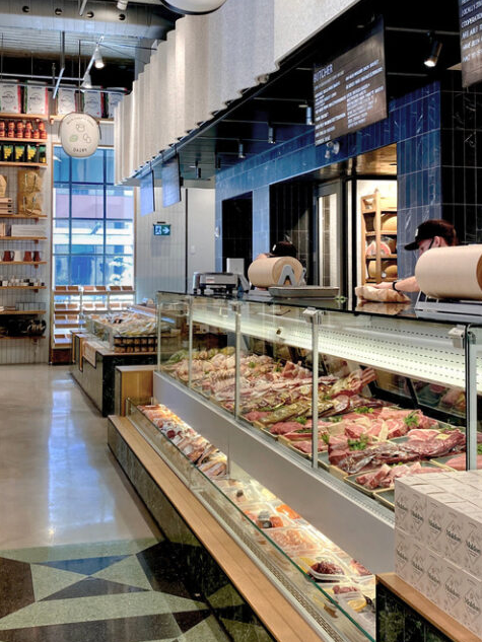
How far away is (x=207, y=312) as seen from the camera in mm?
4810

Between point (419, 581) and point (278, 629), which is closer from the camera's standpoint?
point (419, 581)

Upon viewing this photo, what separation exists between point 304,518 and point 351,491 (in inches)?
16.1

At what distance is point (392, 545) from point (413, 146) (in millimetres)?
3653

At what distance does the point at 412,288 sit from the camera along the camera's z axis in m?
3.66

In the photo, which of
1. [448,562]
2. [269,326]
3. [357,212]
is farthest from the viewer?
[357,212]

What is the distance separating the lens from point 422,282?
8.07 ft

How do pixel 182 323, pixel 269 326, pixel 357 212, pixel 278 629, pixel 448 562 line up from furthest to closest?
pixel 357 212
pixel 182 323
pixel 269 326
pixel 278 629
pixel 448 562

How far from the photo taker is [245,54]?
5331 mm

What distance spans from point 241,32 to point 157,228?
8.83 metres

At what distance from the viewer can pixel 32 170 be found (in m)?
13.3

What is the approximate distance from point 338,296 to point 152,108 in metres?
5.06

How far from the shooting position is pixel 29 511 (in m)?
5.03

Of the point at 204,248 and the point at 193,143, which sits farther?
the point at 204,248

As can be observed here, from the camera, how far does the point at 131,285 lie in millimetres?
14400

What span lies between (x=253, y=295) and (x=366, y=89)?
4.44ft

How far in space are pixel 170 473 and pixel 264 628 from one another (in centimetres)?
202

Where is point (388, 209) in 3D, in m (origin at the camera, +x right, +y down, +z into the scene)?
(1.48, -1.12, 7.57)

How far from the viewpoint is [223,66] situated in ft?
19.0

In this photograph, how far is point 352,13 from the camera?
12.8 feet

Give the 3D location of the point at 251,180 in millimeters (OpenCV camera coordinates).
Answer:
(122, -1694, 8978)

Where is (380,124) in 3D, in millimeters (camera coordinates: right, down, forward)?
(1095, -1550, 5867)

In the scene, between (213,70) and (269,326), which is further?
(213,70)
